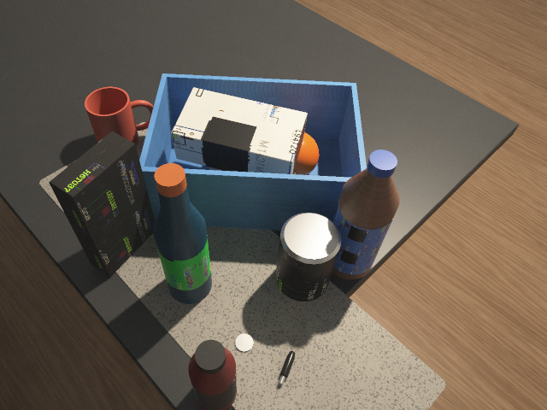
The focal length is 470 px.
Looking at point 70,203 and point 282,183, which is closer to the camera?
point 70,203

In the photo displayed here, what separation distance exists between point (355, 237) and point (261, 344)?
0.18 meters

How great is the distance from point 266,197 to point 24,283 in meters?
1.17

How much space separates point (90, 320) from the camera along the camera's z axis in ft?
4.63

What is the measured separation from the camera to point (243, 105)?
662mm

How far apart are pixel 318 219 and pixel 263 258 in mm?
127

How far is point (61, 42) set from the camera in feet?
3.14

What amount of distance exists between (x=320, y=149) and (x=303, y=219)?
0.25 meters

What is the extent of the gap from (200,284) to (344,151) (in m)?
0.32

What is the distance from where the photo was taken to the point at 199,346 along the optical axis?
18.19 inches

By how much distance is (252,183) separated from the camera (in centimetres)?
61.8

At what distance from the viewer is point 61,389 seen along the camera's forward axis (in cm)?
128.8

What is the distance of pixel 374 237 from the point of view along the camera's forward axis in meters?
0.58

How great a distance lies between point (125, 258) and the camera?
2.139 feet

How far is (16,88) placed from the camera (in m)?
0.86

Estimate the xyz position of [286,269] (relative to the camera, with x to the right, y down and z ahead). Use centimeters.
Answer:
(1.6, 8.0, 58.6)

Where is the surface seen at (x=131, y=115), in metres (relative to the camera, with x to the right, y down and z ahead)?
(-0.228, -0.143, 0.746)

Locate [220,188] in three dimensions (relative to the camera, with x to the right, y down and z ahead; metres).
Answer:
(-0.071, -0.022, 0.628)

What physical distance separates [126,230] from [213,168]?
157mm
